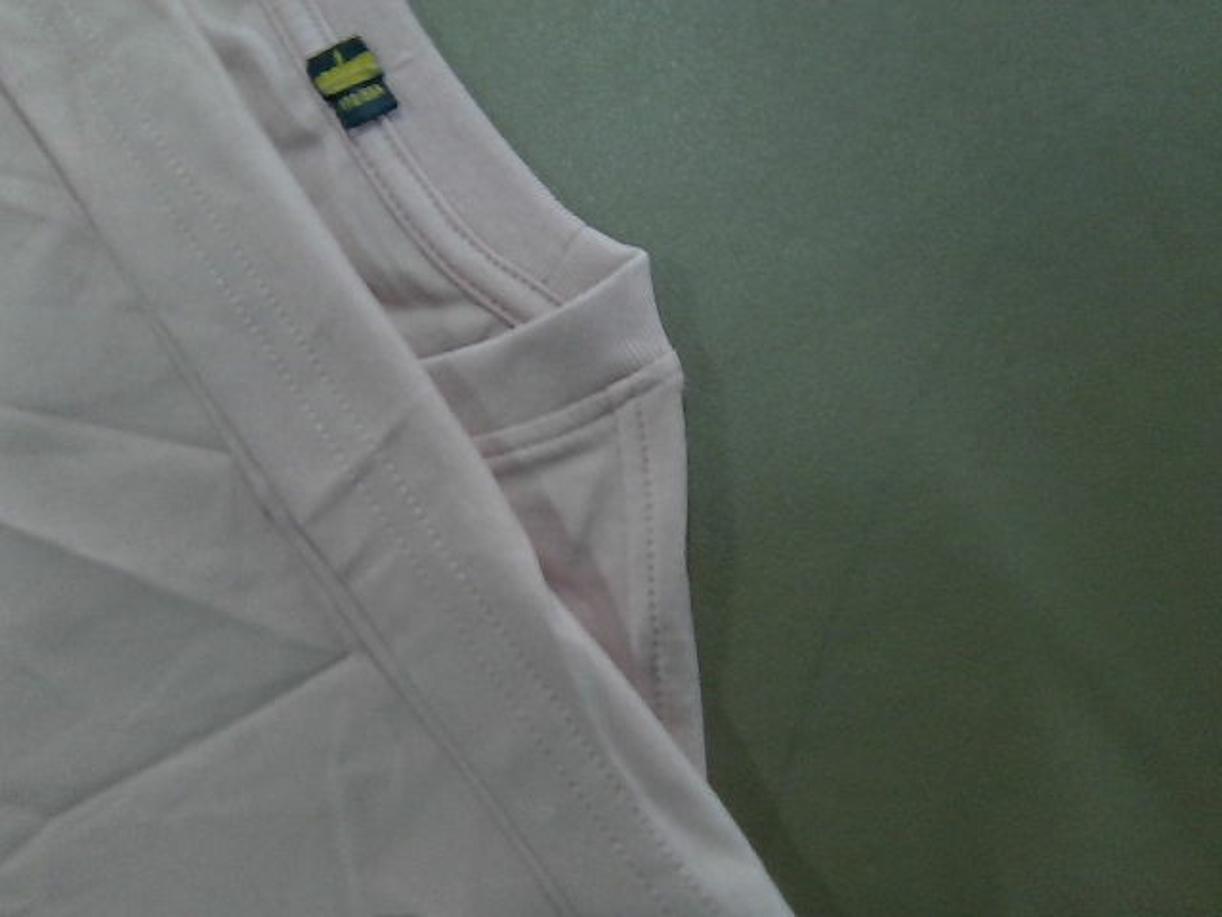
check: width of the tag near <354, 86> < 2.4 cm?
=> yes
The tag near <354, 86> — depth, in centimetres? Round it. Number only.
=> 17
